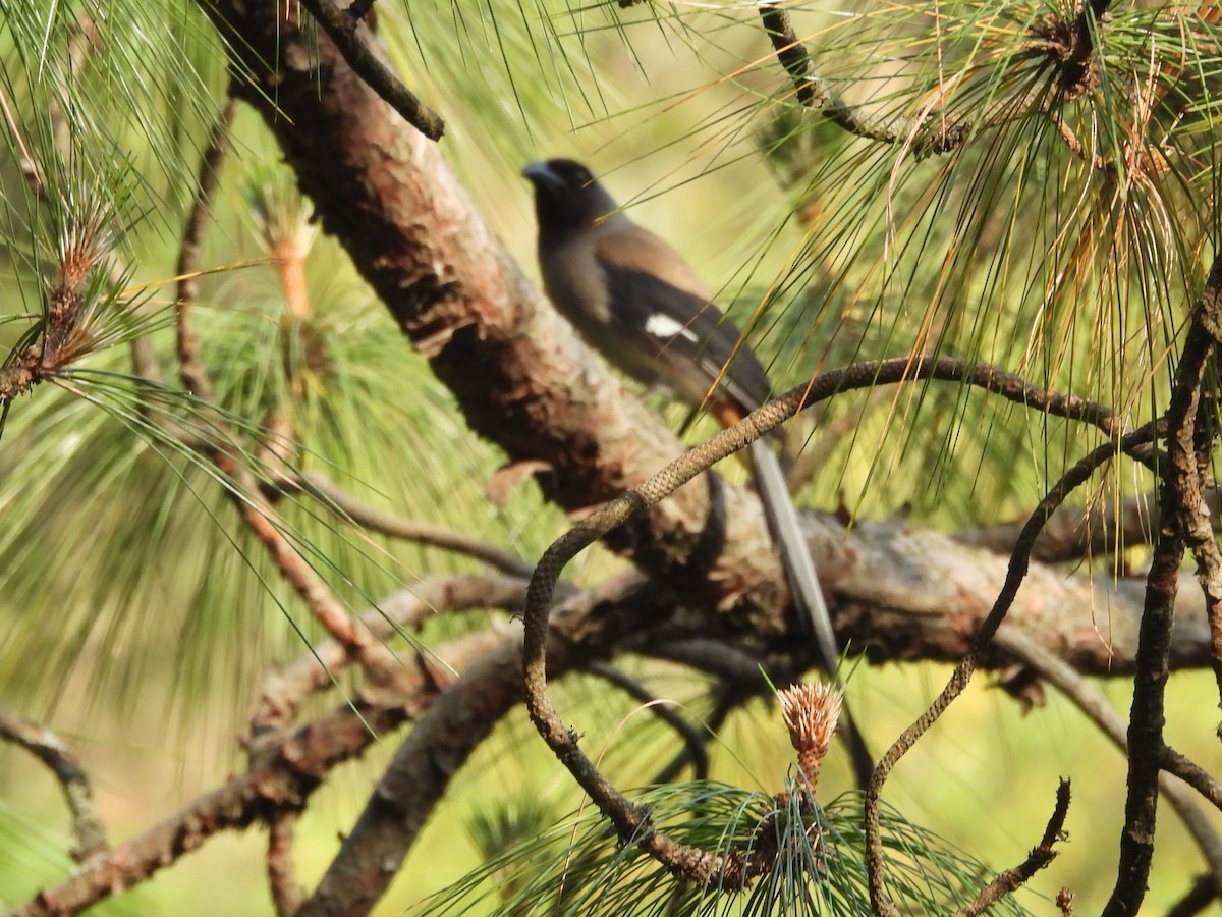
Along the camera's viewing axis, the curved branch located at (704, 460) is eighty-five centimetres out.
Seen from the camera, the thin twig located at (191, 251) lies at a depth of one hundred eighteen centimetres.
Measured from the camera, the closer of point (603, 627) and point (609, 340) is point (603, 627).
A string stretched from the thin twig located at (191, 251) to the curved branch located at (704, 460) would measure forty-six centimetres.
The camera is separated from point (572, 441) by one hundred twenty centimetres.
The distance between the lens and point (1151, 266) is eighty-five centimetres.
